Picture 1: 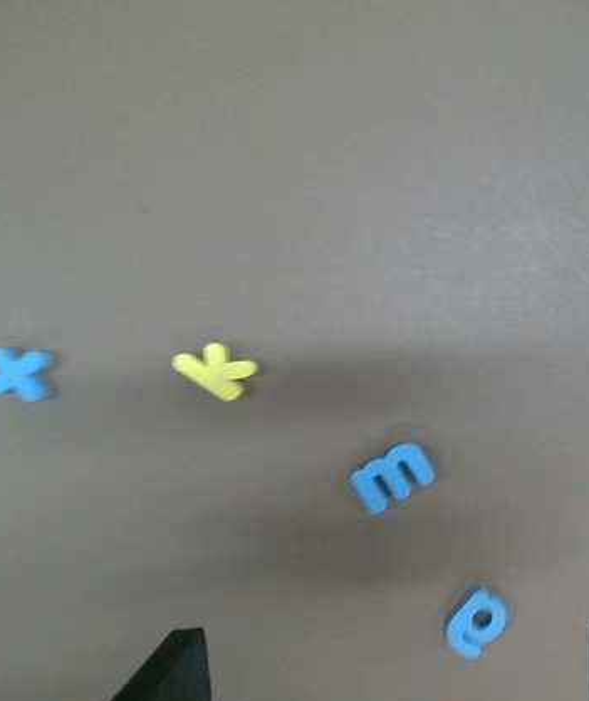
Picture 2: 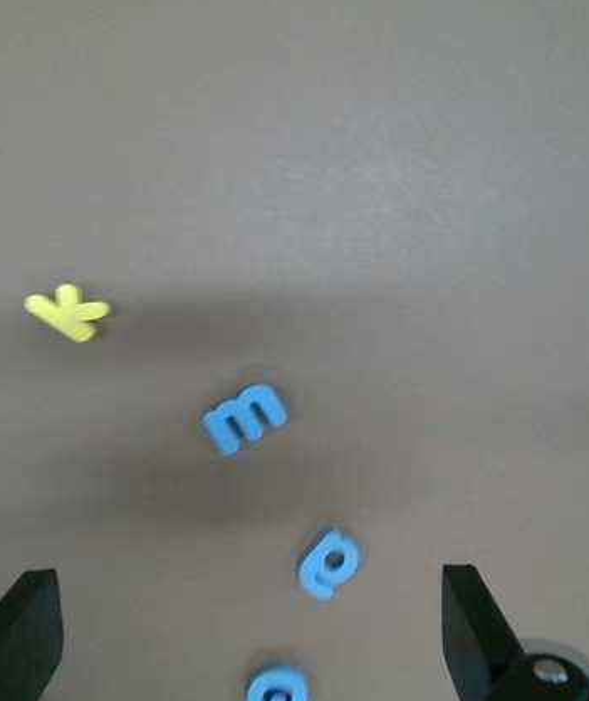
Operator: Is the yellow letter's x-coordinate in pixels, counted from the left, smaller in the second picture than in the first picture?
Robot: Yes
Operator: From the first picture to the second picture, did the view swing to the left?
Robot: No
